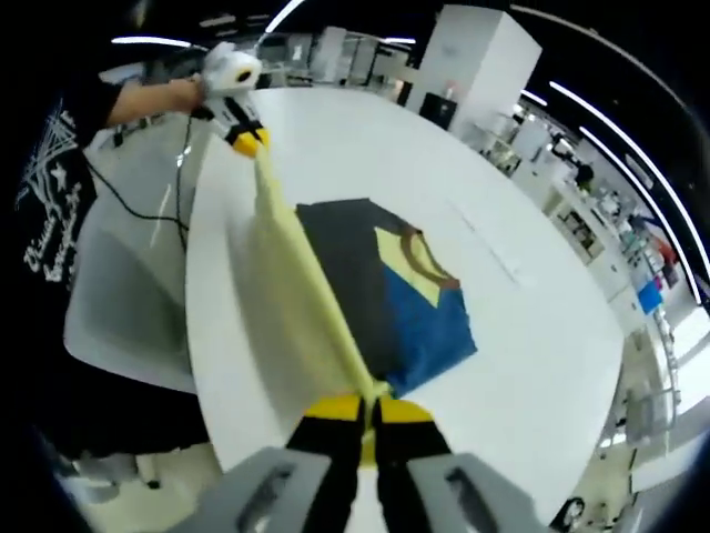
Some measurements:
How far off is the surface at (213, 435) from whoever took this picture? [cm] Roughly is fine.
18 centimetres.
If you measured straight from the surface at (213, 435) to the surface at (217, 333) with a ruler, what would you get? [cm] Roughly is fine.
Approximately 13 centimetres.
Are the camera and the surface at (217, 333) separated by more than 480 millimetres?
No
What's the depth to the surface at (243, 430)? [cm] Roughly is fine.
19 centimetres.
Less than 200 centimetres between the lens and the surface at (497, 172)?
Yes
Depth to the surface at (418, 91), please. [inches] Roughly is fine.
That's 89 inches.
